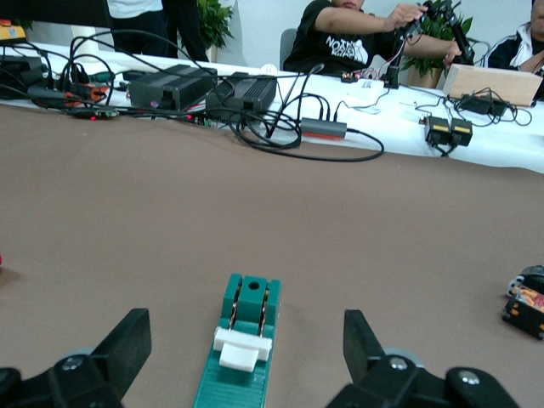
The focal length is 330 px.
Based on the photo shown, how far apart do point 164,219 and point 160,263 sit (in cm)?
7.8

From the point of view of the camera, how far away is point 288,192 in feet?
1.551

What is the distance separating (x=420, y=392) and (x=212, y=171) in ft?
1.468

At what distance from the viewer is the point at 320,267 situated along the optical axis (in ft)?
1.140

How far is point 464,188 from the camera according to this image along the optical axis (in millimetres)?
526

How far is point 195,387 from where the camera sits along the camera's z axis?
0.234 metres

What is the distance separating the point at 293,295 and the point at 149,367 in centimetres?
13.6

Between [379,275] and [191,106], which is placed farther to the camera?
[191,106]

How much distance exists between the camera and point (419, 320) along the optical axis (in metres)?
0.299

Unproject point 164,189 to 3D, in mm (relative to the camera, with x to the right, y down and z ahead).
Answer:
(-152, -26, 455)

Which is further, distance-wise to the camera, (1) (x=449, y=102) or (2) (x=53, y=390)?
(1) (x=449, y=102)

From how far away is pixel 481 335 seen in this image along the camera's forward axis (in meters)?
0.290

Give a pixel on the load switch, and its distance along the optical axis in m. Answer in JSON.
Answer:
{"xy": [241, 341], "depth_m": 0.216}

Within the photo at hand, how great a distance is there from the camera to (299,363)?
25.5cm

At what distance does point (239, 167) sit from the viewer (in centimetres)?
52.4

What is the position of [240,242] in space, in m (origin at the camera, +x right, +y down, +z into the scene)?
(-0.039, 0.039, 0.371)

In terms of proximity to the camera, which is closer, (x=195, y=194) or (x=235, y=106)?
(x=195, y=194)

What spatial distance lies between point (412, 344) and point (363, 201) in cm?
23.1
